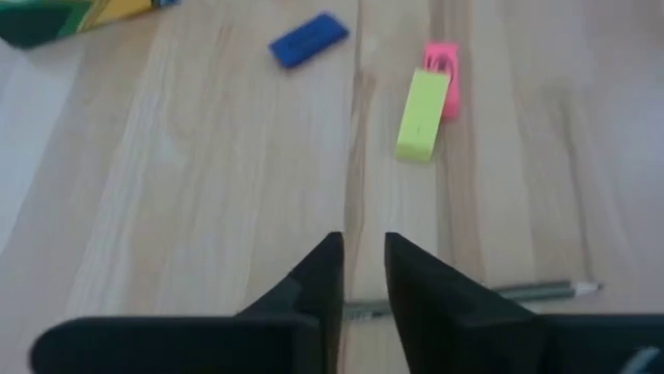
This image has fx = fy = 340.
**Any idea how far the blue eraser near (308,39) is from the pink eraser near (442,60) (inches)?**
approximately 3.2 in

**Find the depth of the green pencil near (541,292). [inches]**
approximately 5.9 in

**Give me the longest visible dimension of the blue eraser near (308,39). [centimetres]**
approximately 4.7 cm

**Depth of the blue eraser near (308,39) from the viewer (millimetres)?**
approximately 205 mm

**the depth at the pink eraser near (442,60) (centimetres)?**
approximately 19.2 cm

